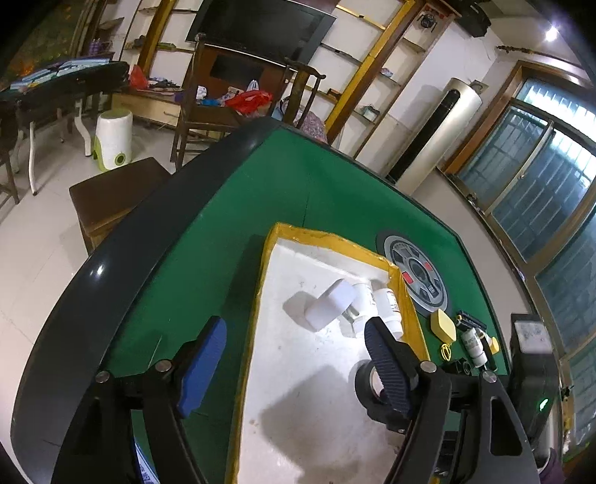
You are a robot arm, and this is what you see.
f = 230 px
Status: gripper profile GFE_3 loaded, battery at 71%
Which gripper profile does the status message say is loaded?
The loaded gripper profile is GFE_3.
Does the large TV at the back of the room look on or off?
The TV looks off, as its screen is dark.
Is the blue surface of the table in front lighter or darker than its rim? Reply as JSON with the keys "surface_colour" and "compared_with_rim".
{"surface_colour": "green, not blue", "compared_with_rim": "lighter"}
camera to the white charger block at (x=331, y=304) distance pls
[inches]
7.9 inches
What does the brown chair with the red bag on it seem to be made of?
Dark brown wood
